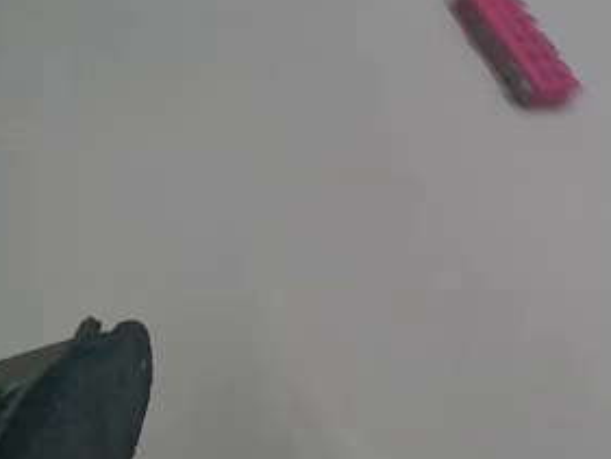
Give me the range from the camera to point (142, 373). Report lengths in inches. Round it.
4 inches
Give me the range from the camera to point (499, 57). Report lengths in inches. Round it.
9 inches
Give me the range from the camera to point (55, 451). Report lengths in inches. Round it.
3 inches
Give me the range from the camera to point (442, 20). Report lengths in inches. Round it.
9 inches
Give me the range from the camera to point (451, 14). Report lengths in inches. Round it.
9 inches
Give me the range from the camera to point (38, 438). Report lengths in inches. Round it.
3 inches
